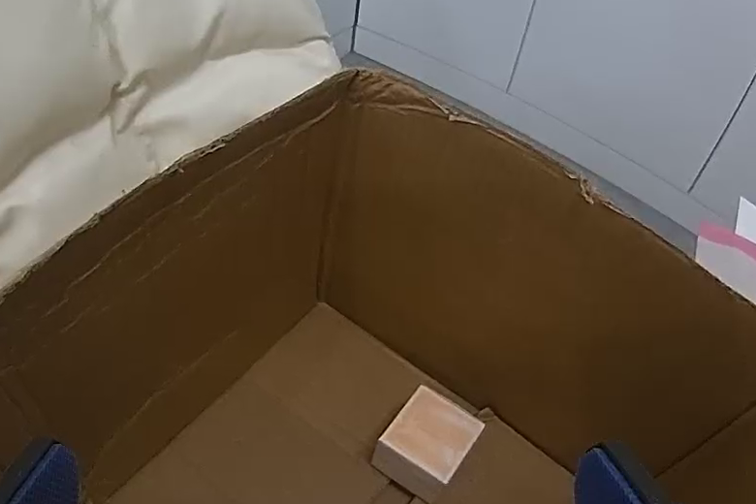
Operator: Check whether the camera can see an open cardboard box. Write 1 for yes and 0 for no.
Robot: 1
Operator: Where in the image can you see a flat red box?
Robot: Not in frame.
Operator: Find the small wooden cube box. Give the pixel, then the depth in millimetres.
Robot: (428, 440), 356 millimeters
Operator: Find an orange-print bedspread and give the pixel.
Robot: Not in frame.
